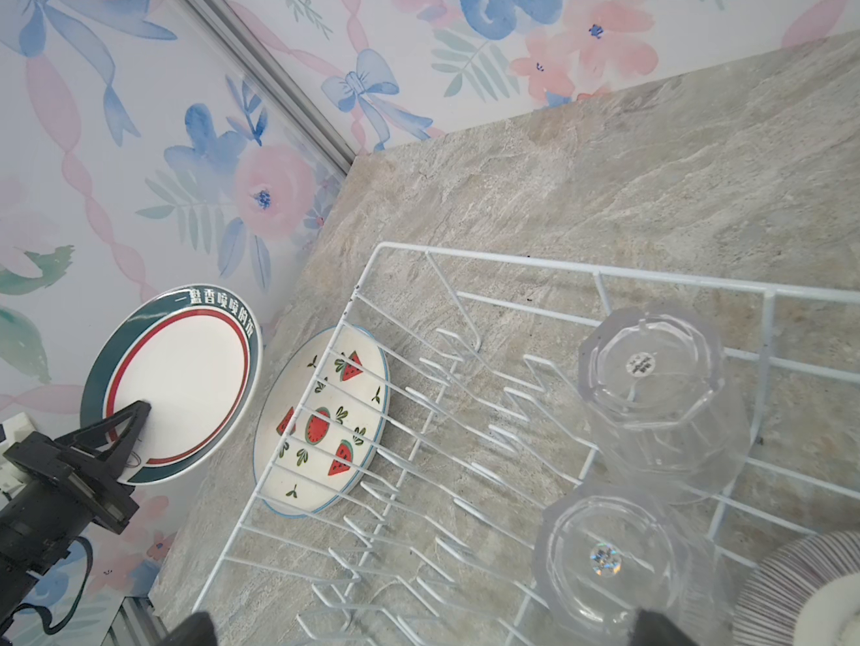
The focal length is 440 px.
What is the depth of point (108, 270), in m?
0.560
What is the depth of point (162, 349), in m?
0.465
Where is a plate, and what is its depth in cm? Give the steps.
Position in the image: (181, 355)
Endpoints: (130, 316), (219, 444)
Size in pixels = sqrt((219 - 130)^2 + (444 - 316)^2) = 156 px
Real size: about 16.7 cm
Depth = focal length * real size / size in pixels = 440 * 16.7 / 156 = 47.1 cm
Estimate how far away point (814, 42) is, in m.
0.345
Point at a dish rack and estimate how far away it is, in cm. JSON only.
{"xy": [360, 599], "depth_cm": 39.9}
